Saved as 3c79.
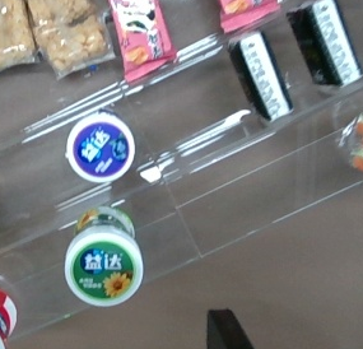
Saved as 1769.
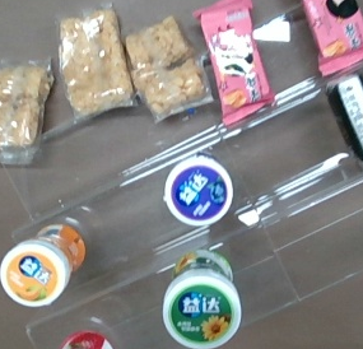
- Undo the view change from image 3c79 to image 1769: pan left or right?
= right
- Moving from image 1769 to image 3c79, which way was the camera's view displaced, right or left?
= right
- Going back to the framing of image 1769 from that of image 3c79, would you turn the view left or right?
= left
